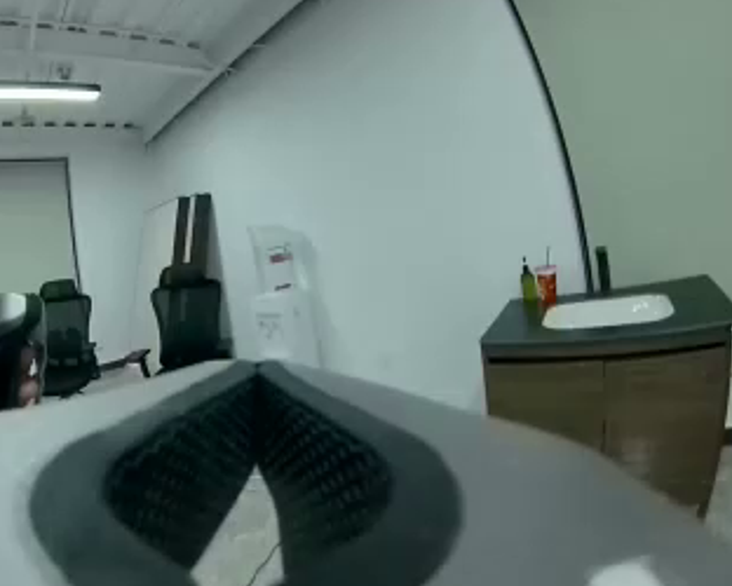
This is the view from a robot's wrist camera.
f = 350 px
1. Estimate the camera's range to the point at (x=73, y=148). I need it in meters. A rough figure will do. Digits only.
2.6
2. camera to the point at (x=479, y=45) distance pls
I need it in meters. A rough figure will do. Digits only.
1.3
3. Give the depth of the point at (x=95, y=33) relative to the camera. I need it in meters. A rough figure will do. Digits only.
1.4
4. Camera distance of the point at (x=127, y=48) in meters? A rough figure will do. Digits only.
1.6
